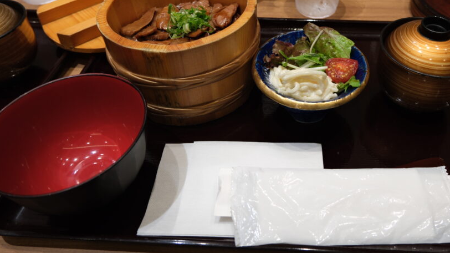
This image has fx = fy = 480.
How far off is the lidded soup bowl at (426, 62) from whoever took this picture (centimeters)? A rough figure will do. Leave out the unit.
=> 46
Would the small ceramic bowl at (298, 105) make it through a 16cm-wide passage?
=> Yes.
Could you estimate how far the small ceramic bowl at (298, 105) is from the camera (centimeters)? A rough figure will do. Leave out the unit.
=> 44
